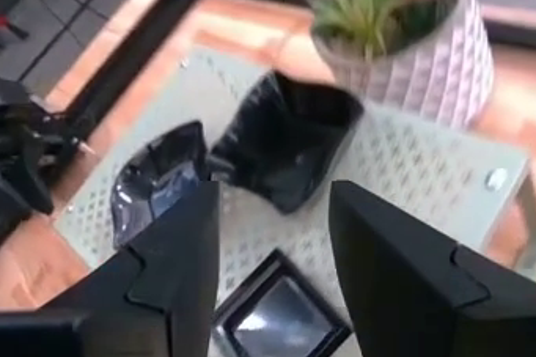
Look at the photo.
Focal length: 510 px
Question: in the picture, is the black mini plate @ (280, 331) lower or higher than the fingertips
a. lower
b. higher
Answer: a.

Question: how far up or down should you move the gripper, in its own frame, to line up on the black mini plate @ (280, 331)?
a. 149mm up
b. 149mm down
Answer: b.

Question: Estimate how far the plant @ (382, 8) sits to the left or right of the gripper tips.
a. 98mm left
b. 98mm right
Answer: b.

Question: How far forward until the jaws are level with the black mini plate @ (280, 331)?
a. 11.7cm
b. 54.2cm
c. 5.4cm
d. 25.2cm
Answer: a.

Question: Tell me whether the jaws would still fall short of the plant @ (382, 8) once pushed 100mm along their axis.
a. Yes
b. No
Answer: a.

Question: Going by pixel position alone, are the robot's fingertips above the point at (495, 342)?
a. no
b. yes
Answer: b.

